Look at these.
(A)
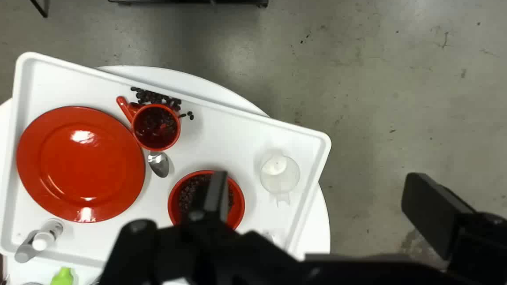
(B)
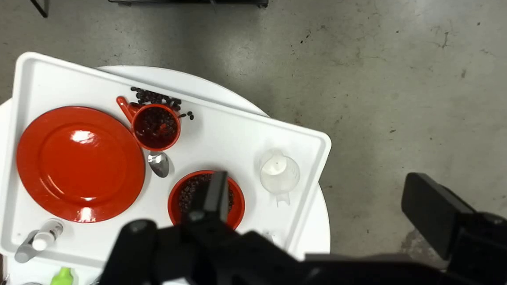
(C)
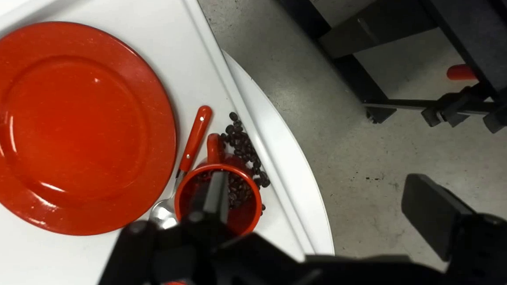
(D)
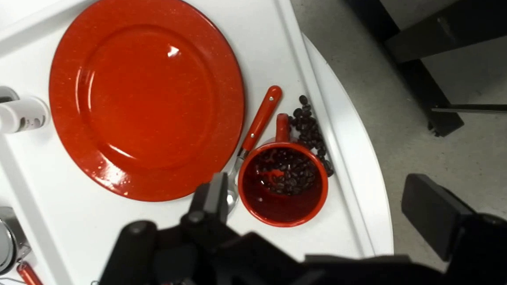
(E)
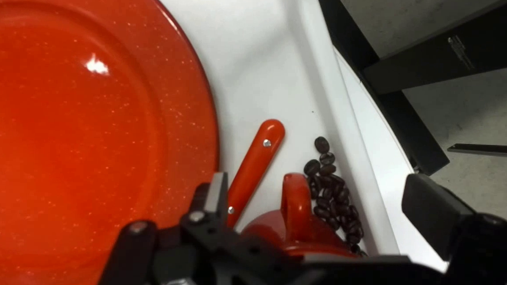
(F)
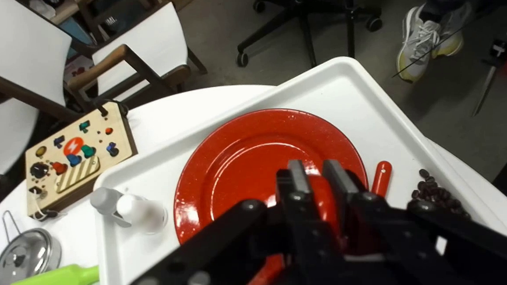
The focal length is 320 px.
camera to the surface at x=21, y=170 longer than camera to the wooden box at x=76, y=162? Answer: yes
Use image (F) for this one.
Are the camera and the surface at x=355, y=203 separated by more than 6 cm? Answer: yes
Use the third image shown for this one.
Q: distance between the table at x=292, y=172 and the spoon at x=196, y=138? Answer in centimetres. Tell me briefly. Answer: My estimate is 13.0 cm.
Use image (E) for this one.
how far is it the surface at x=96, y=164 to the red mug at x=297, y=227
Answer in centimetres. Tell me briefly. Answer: About 14.5 cm.
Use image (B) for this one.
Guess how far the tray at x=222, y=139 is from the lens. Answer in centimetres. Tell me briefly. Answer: 70.1 cm from the camera.
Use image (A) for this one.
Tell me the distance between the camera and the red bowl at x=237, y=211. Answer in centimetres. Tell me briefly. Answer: Roughly 70.3 cm.
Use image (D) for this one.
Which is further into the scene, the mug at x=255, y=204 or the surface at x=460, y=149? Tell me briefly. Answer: The surface at x=460, y=149 is further.
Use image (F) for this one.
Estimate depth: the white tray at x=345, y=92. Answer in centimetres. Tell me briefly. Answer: Estimated at 50.8 cm.
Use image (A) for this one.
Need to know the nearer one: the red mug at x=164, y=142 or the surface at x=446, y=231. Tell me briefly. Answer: I'd say the surface at x=446, y=231.
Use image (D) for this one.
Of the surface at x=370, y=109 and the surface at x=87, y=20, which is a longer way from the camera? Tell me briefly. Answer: My answer is the surface at x=370, y=109.
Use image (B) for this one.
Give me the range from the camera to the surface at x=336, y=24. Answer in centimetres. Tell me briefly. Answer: About 141.9 cm.
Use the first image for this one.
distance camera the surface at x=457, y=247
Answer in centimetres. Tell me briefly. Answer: Somewhere near 9.5 cm.
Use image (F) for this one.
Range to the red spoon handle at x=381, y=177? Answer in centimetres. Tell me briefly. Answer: About 40.6 cm from the camera.
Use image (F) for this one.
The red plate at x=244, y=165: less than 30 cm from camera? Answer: no
